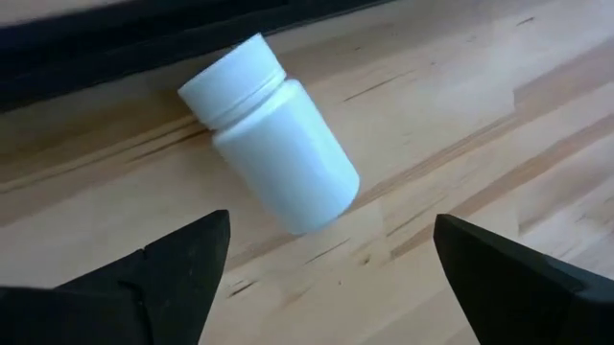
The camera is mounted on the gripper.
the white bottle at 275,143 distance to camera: 0.108 m
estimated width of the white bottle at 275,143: 0.038 m
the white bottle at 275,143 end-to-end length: 0.069 m
